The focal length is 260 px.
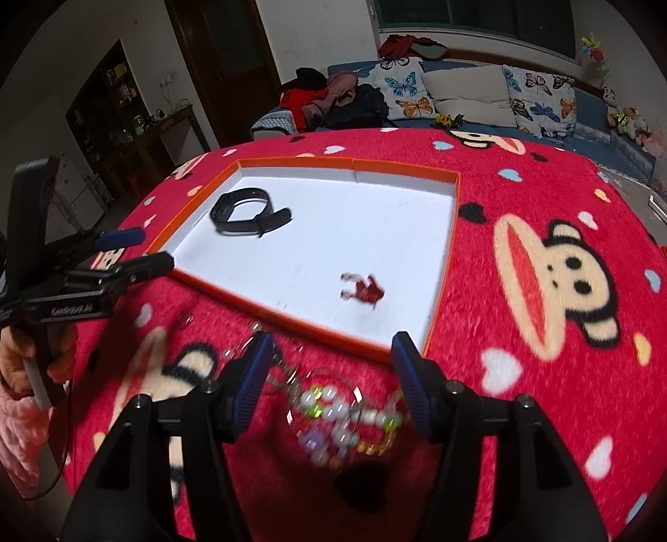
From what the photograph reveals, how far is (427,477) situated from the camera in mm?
101

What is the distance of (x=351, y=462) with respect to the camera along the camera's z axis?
0.384 ft

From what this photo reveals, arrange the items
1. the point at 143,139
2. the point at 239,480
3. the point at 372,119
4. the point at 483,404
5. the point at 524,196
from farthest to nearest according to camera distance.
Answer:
the point at 143,139
the point at 372,119
the point at 524,196
the point at 239,480
the point at 483,404

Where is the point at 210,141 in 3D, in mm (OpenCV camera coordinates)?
(-1295, -1359, 2192)

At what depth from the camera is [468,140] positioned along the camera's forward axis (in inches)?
12.64

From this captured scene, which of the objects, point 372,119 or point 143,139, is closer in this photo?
point 372,119

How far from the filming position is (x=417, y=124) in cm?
120.9

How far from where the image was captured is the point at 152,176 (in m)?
1.700

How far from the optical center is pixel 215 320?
19.9cm

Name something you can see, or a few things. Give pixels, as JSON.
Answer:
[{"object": "blurred beaded bracelet", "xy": [346, 417]}]

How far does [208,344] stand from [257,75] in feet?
7.827

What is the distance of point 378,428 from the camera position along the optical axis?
0.128 m

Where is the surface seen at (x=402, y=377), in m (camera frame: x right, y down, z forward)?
(0.028, 0.043, 0.096)

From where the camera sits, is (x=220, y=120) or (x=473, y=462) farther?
(x=220, y=120)

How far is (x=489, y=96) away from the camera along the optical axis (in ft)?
3.604

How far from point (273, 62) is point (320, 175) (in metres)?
1.992

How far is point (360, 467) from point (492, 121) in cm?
171.2

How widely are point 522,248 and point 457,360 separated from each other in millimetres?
126
